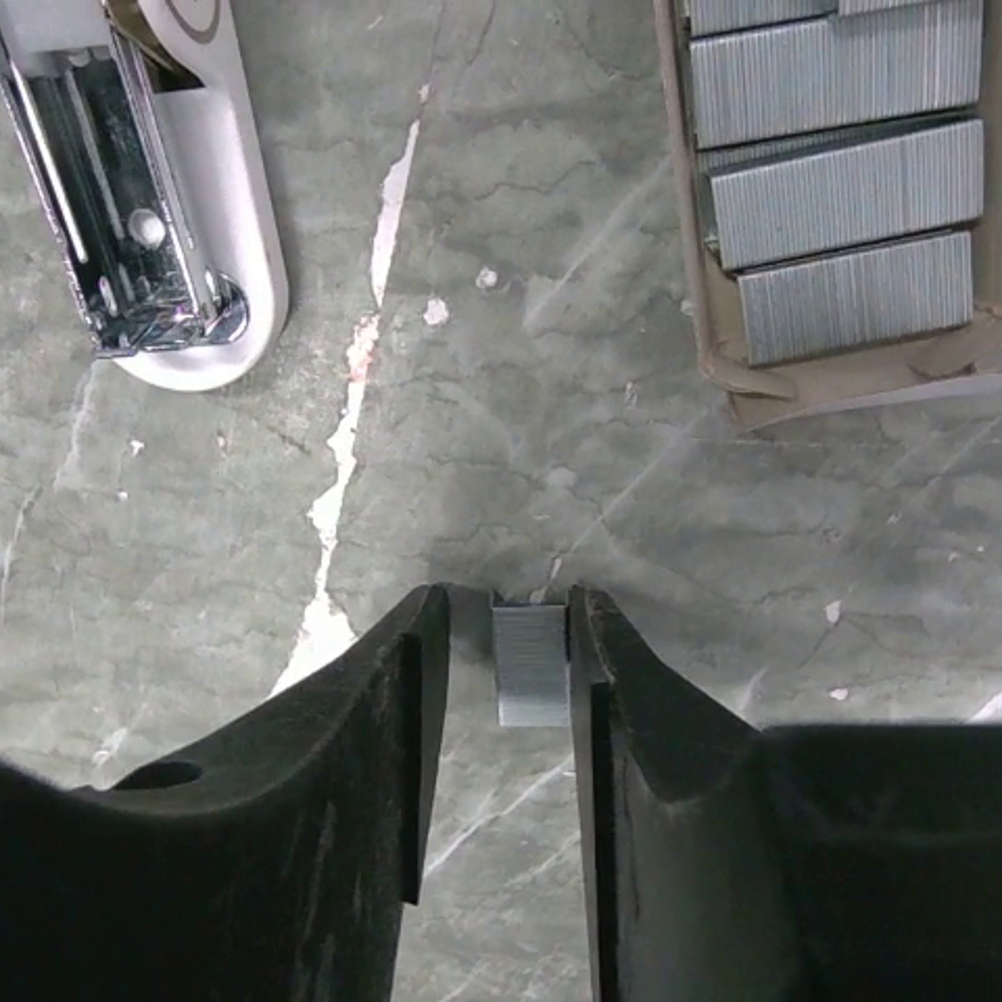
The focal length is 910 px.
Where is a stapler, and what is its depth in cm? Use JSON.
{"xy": [113, 74], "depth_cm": 10.2}
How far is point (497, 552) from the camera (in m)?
0.148
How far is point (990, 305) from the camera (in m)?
0.122
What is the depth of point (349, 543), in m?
0.148
